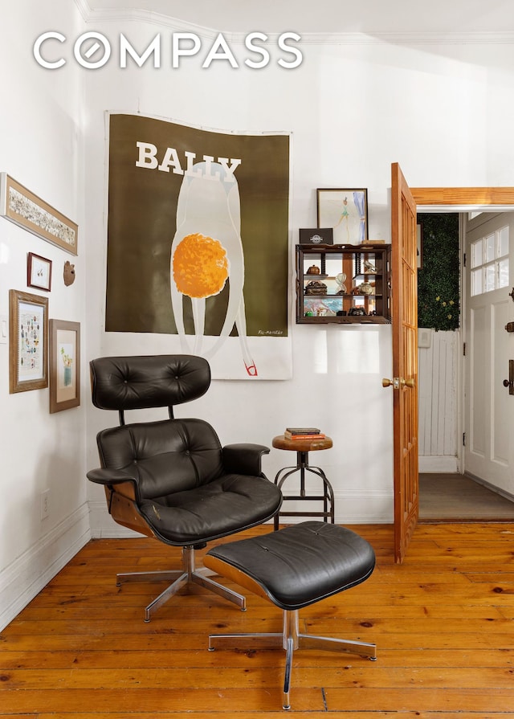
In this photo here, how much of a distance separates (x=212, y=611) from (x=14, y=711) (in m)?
0.86

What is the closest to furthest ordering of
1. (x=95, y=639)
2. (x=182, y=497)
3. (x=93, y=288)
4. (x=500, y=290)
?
(x=95, y=639)
(x=182, y=497)
(x=93, y=288)
(x=500, y=290)

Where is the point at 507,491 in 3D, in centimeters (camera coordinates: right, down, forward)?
(190, 100, 398)

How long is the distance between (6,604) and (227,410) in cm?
166

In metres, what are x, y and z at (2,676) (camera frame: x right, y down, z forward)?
(-0.90, 1.12, 1.85)

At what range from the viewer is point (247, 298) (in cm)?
340

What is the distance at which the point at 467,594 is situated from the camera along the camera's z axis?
2467mm

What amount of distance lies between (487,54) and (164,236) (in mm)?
2447

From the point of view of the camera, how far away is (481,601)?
2.40 meters

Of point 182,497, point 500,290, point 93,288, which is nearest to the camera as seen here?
point 182,497

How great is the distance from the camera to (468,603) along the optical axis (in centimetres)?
238

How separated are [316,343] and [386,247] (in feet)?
2.46

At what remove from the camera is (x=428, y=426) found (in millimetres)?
4801

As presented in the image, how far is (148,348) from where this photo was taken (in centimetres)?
334

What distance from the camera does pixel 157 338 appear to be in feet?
11.0

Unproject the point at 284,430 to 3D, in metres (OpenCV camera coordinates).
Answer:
(0.18, 0.47, 3.46)

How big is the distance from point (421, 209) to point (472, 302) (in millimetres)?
1444

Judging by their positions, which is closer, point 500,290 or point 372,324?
point 372,324

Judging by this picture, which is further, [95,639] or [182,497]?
[182,497]

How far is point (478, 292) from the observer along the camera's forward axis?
14.8 feet

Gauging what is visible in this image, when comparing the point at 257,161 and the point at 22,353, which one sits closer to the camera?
the point at 22,353

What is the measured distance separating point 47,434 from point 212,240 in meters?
1.55

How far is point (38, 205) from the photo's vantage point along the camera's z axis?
101 inches
